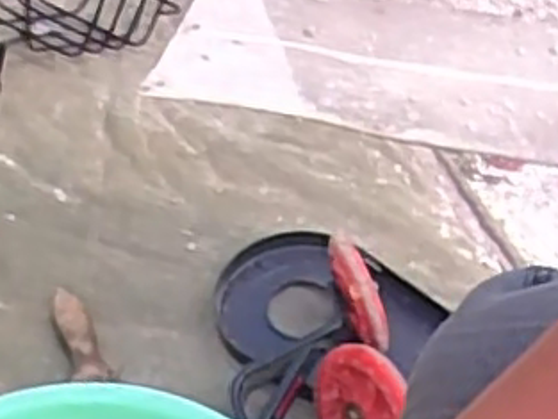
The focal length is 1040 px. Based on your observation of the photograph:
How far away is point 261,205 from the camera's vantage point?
3.704 ft

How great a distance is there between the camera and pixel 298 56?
1.317m

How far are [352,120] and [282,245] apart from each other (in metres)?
0.257

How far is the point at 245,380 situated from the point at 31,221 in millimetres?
333

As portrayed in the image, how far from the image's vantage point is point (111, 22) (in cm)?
139.9

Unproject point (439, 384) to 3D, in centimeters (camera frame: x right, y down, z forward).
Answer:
(5.7, 6.2, 37.8)

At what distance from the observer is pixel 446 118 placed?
124.7 cm

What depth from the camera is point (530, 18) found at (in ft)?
4.445

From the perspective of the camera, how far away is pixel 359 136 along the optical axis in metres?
1.215

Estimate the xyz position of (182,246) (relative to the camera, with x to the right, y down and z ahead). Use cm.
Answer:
(-10.1, 3.8, 108.4)

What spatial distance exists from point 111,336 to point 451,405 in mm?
696

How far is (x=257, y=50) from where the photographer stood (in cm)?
133.3

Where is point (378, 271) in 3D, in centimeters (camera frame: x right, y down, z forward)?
(9.3, 5.8, 99.8)

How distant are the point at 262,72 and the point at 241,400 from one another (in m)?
0.501

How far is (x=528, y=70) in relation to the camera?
1.285m

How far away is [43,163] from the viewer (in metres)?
1.185
